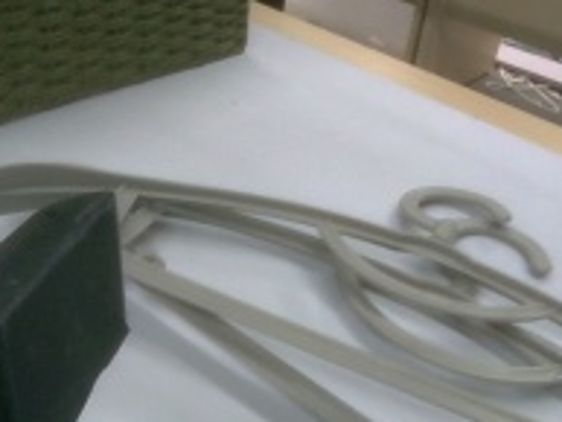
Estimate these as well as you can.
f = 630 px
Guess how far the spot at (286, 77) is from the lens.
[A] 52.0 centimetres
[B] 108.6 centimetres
A
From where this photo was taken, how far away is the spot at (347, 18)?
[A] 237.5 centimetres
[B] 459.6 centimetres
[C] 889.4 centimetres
A
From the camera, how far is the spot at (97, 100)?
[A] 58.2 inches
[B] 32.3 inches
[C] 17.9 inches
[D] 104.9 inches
C
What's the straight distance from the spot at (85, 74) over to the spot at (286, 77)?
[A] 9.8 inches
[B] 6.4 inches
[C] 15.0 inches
B
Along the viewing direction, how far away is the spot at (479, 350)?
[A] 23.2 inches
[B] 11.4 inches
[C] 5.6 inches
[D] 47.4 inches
B
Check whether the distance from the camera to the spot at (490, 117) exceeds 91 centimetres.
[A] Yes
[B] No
B
